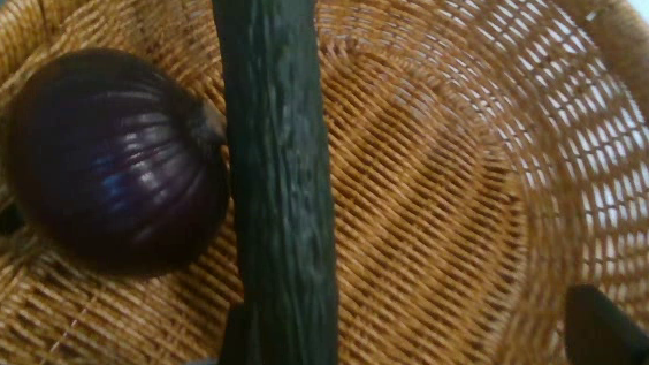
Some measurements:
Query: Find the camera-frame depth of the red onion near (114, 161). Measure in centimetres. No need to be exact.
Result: It's 22cm away.
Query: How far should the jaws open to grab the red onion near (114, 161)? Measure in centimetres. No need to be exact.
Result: roughly 8cm
